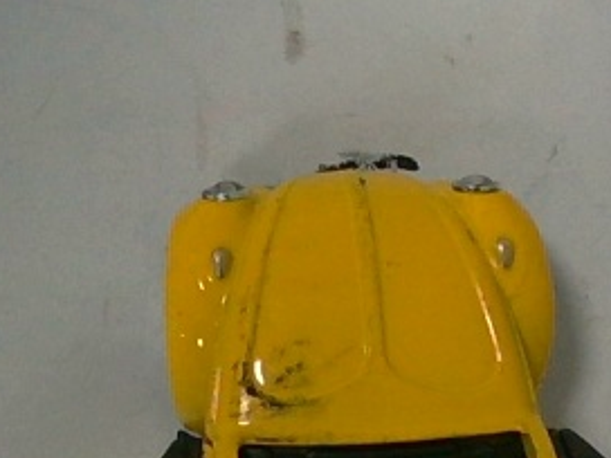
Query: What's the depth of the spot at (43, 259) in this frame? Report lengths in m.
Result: 0.124 m.
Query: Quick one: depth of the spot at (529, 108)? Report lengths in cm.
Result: 13.7 cm.
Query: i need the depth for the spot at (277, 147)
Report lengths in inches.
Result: 5.2 in.
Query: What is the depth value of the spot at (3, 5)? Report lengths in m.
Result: 0.134 m.
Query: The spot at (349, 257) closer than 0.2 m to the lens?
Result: Yes.
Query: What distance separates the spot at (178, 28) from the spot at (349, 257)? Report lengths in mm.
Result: 55 mm.
